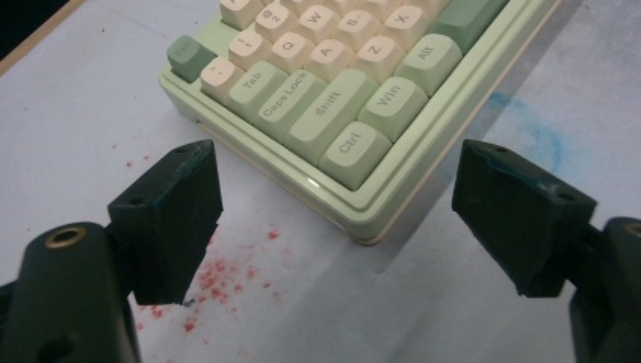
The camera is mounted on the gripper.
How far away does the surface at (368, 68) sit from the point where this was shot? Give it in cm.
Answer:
About 13.0 cm.
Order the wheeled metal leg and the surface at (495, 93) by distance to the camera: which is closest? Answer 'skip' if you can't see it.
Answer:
skip
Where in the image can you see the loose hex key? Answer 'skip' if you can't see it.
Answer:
skip
